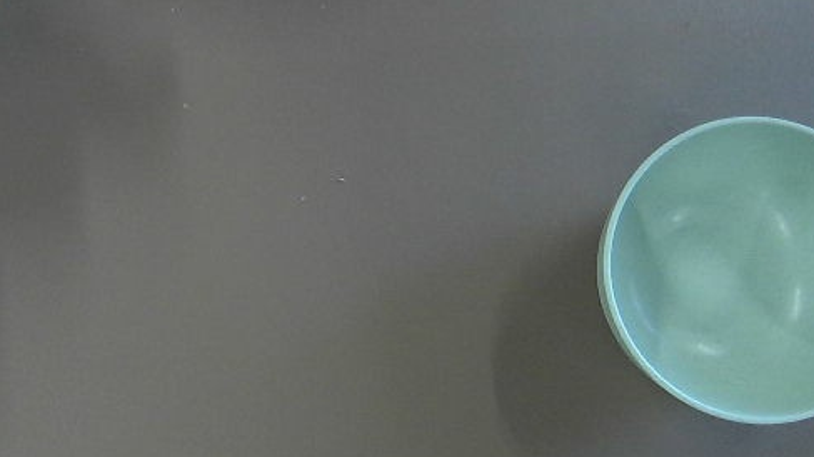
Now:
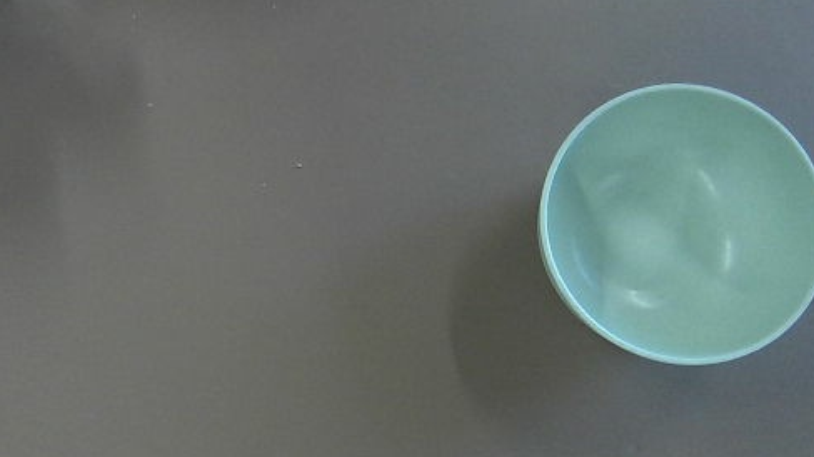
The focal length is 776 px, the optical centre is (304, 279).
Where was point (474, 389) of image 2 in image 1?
[516, 430]
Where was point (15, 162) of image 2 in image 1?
[39, 161]
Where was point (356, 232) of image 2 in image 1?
[398, 255]
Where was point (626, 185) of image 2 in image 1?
[691, 221]
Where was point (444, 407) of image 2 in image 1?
[483, 448]
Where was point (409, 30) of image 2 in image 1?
[467, 41]
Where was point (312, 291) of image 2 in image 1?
[349, 315]
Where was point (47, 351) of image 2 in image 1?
[64, 364]
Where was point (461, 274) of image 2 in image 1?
[508, 306]
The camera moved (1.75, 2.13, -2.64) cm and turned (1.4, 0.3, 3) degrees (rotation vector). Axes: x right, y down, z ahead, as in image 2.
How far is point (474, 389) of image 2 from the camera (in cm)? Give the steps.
In image 1: (516, 430)
Lens distortion: small
Without the rotation = (516, 430) rotated by (-1.4, -0.3, -3) degrees = (521, 438)
Parallax in y = 438 - 389 = 49 px
Pixels from centre = 438 - 279 = 159 px
Depth = (focal length * move down - pixels from centre * move ahead) / parallax = (776 * 2.13 - 159 * (-2.64)) / 49 = (1652.88 - (-419.76)) / 49 = 2072.64 / 49 = 42.3 cm
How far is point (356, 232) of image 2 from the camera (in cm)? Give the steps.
In image 1: (398, 255)
Lens distortion: small
Without the rotation = (398, 255) rotated by (-1.4, -0.3, -3) degrees = (393, 269)
Parallax in x = 393 - 356 = 37 px
Pixels from centre = 393 - 304 = 89 px
Depth = (focal length * move right - pixels from centre * move ahead) / parallax = (776 * 1.75 - 89 * (-2.64)) / 37 = (1358 - (-234.96)) / 37 = 1592.96 / 37 = 43.1 cm
